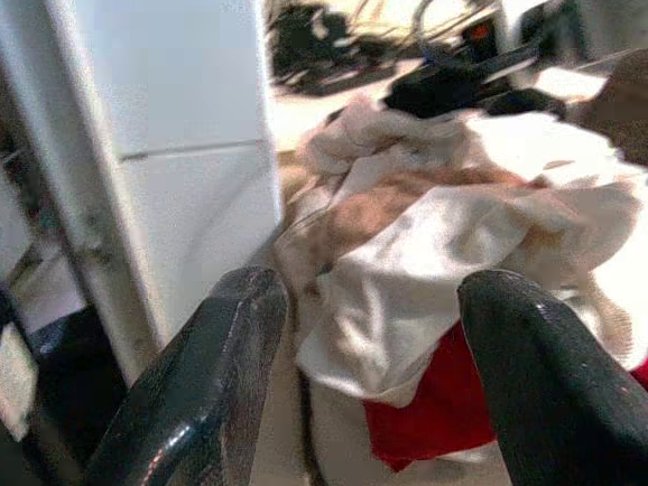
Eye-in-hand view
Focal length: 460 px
Where along the depth axis is the spot at x=230, y=245, counting from the camera in millimetres? Leave out the unit.

432

is the spot at x=192, y=386 nearer to camera compared to the spot at x=646, y=16

Yes

I'm wondering how far the spot at x=373, y=449 is from the spot at x=646, y=16. Give it in millimetres. Leave out the unit.

368

